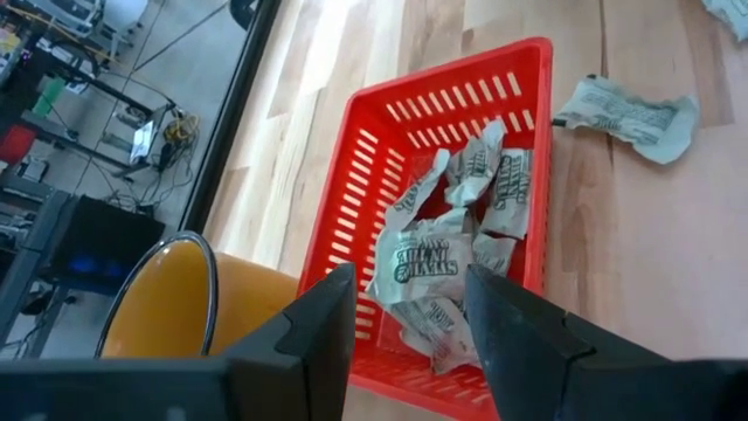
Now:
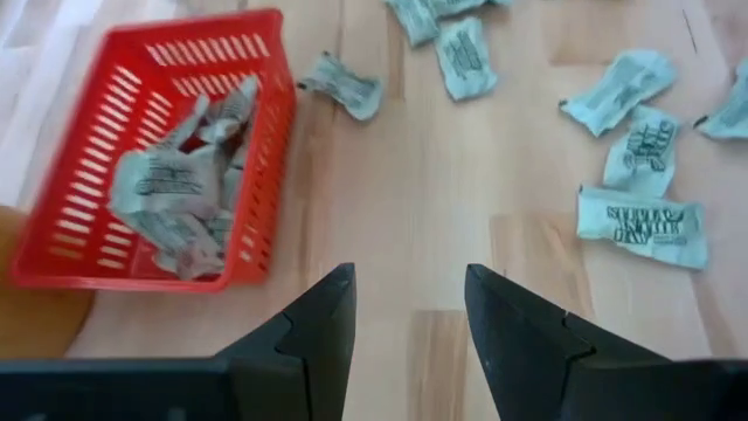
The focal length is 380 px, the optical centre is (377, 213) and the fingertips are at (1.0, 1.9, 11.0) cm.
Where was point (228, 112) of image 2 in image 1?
[472, 166]
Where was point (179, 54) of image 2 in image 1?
[417, 108]
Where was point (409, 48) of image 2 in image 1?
[733, 47]
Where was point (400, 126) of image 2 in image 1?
[729, 163]
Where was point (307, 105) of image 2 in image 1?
[568, 146]
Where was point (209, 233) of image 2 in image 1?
[465, 317]
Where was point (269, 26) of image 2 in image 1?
[531, 60]
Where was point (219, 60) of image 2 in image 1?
[459, 107]
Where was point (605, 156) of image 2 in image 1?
out of view
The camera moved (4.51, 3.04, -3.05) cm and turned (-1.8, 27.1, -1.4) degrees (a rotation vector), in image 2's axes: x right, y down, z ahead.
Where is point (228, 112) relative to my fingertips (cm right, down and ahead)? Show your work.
Match in image 1: (472, 166)
Lens distortion: small
Corrected for the turn = (472, 166) rotated by (1.8, -27.1, 1.4) degrees = (290, 154)
Parallax in x = 290 - 228 = 62 px
Pixels from centre = 290 - 377 = -87 px
Depth = (focal length * move right - pixels from centre * move ahead) / parallax = (380 * 4.51 - (-87) * (-3.05)) / 62 = (1713.8 - 265.35) / 62 = 1448.45 / 62 = 23.4 cm
Right of the camera = (x - centre x) * depth / focal length = (228 - 377) * 23.4 / 380 = -9.2 cm
Down from the camera = (y - centre y) * depth / focal length = (112 - 213) * 23.4 / 380 = -6.2 cm
From the fingertips = (right, down, depth) - fingertips = (-9.2, -6.2, 23.4) - (1.0, 1.9, 11.0) = (-10.2, -8.1, 12.4) cm
Between the fingers? no
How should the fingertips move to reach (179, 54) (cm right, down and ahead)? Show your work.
Match in image 1: (417, 108)
Lens distortion: small
Corrected for the turn = (417, 108) rotated by (1.8, -27.1, 1.4) degrees = (233, 86)
Parallax in x = 233 - 179 = 54 px
Pixels from centre = 233 - 377 = -144 px
Depth = (focal length * move right - pixels from centre * move ahead) / parallax = (380 * 4.51 - (-144) * (-3.05)) / 54 = (1713.8 - 439.2) / 54 = 1274.6 / 54 = 23.6 cm
Right of the camera: about -12.5 cm
Down from the camera: about -10.0 cm
From the fingertips = (right, down, depth) - fingertips = (-12.5, -10.0, 23.6) - (1.0, 1.9, 11.0) = (-13.5, -11.9, 12.6) cm
Between the fingers? no
